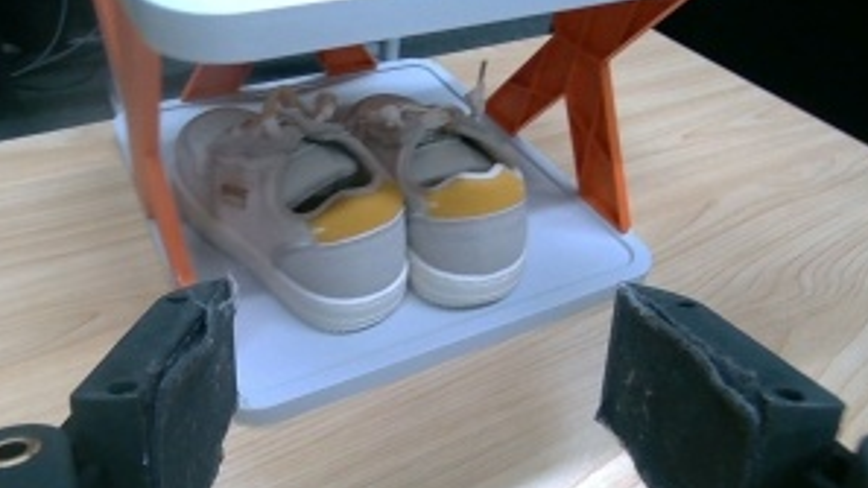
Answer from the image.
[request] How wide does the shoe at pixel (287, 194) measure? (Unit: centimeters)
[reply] 9 cm
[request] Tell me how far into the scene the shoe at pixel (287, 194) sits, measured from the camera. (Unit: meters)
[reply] 0.28 m
